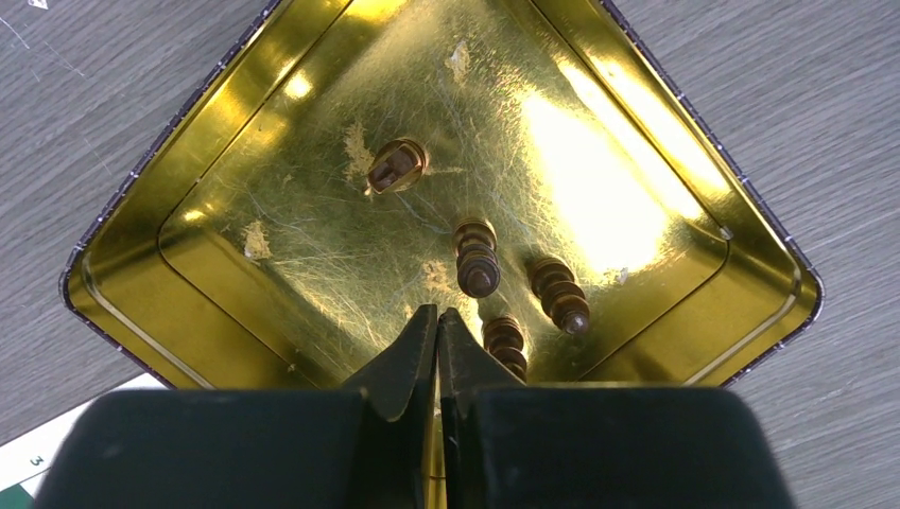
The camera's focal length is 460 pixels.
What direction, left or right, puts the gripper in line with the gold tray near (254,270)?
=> Easy: left.
